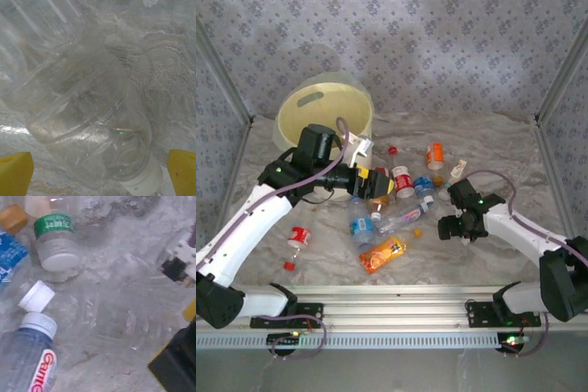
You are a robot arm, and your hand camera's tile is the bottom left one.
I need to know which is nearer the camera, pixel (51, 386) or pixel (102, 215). pixel (51, 386)
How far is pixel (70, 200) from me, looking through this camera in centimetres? 50.0
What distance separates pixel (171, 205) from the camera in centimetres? 57.5
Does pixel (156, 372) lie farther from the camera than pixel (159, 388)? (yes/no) no
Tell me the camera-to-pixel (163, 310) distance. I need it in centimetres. 48.8
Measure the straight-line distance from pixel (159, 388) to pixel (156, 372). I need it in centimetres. 9.6
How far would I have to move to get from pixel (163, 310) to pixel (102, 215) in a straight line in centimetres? 14.3
